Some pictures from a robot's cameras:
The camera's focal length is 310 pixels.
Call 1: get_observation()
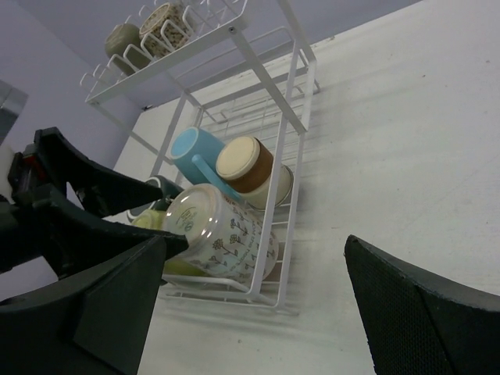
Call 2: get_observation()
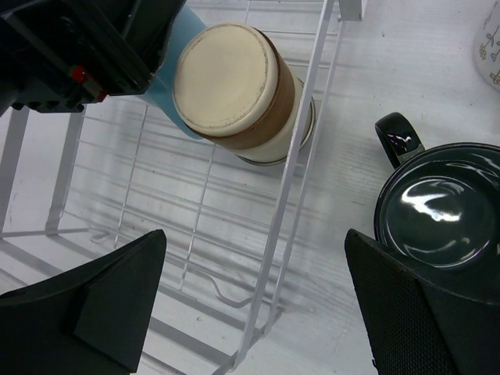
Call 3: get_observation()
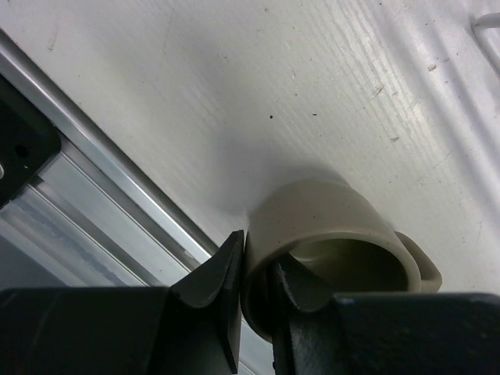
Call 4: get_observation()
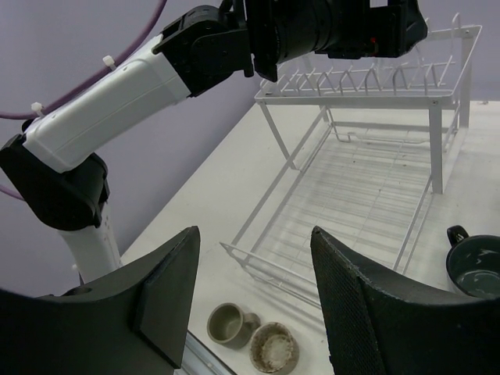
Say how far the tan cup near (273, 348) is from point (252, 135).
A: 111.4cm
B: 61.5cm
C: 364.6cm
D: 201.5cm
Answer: B
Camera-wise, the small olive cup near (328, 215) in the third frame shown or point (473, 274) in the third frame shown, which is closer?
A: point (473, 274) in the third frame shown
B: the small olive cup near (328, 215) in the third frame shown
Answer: B
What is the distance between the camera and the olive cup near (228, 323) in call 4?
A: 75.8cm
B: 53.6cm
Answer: B
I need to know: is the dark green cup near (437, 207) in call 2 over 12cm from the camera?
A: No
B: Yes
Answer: B
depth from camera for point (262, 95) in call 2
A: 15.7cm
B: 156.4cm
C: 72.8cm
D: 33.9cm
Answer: A
